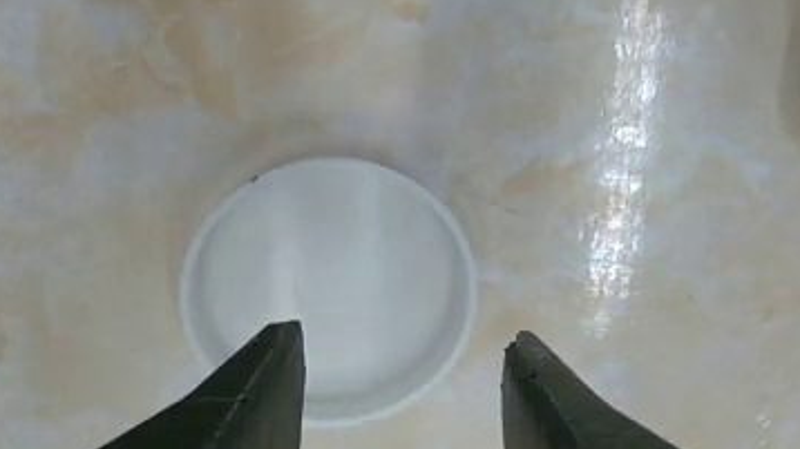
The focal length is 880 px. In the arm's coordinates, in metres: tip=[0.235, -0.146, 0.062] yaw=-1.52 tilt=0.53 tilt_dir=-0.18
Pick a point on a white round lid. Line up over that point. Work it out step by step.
White round lid: at (343, 246)
Where the gripper would land: (369, 245)
Error right in the picture ≈ -0.006 m
Error up in the picture ≈ 0.000 m
Picture right, in the arm's axes = (cos(yaw), sin(yaw)) = (cos(-1.52), sin(-1.52)) = (0.051, -0.999)
Picture up, in the arm's axes = (-sin(yaw), cos(yaw)) = (0.999, 0.051)
Move = error right × picture right + error up × picture up = -0.006 × (0.051, -0.999) + 0.000 × (0.999, 0.051) = (0.000, 0.006) m
Goal = tip + move = (0.235, -0.146) + (0.000, 0.006) = (0.235, -0.140) m
Length of the move = √(0.000² + 0.006²) = 0.006 m
Lined up before moving (within 0.02 m)? 0.006 < 0.02, so yes
